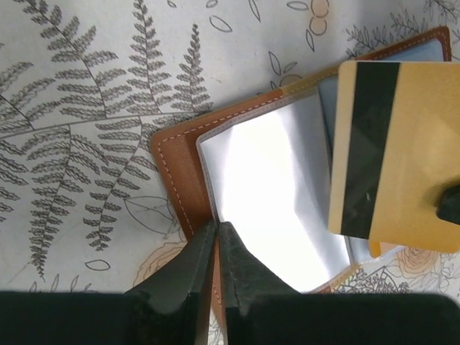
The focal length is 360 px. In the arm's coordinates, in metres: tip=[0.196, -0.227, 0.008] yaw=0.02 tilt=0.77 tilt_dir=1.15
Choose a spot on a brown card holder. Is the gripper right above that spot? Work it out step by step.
Brown card holder: at (172, 142)
Where the gripper would land: (211, 224)
Offset right in the image ≈ -0.017 m
Offset up in the image ≈ 0.036 m
Image right, in the arm's axes = (cos(yaw), sin(yaw)) = (cos(0.02), sin(0.02)) = (1.000, 0.020)
Image up, in the arm's axes = (-sin(yaw), cos(yaw)) = (-0.020, 1.000)
Move = offset right × image right + offset up × image up = -0.017 × (1.000, 0.020) + 0.036 × (-0.020, 1.000) = (-0.018, 0.036) m
New position = tip + move = (0.196, -0.227) + (-0.018, 0.036) = (0.178, -0.191) m
Distance to move = √((-0.018)² + 0.036²) = 0.040 m
Lined up (within 0.02 m)? 0.040 ≥ 0.02, so no
